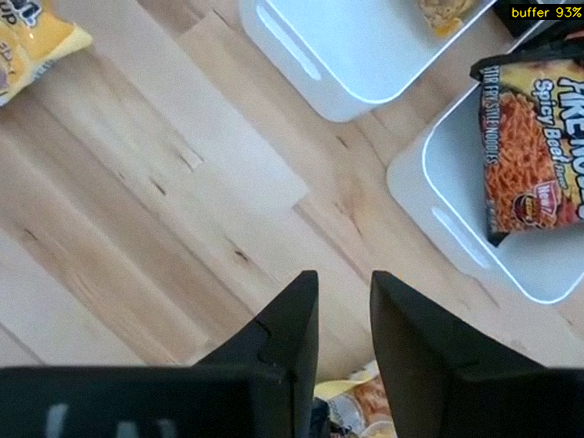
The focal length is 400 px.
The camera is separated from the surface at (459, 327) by 6.9cm.
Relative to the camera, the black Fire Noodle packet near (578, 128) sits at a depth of 23.6cm.
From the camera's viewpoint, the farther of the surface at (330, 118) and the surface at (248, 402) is the surface at (330, 118).
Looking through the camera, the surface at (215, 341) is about 29.2cm away.
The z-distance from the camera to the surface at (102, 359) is 28.0cm.
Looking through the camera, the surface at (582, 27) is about 26.2cm away.
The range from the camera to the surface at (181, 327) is 28.8cm.
